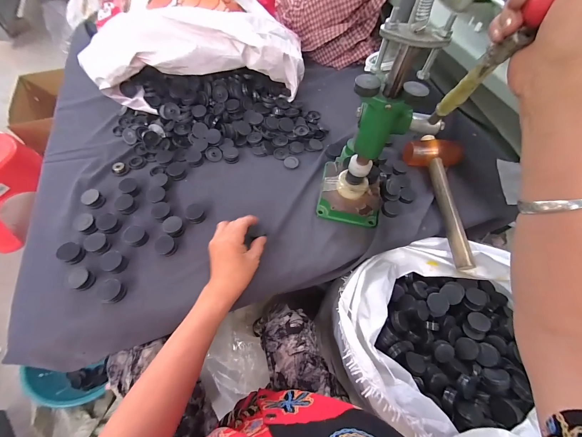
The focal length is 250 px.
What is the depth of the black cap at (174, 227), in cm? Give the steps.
Edge pixels: (161, 226), (183, 226)
True size ≈ 3.9 cm
Apparent size = 183 - 161 = 22 px
Depth = focal length × true size / apparent size = 250 × 3.9 / 22 = 44.3 cm
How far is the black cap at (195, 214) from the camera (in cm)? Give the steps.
Edge pixels: (184, 213), (205, 213)
True size ≈ 3.8 cm
Apparent size = 205 - 184 = 21 px
Depth = focal length × true size / apparent size = 250 × 3.8 / 21 = 45.2 cm
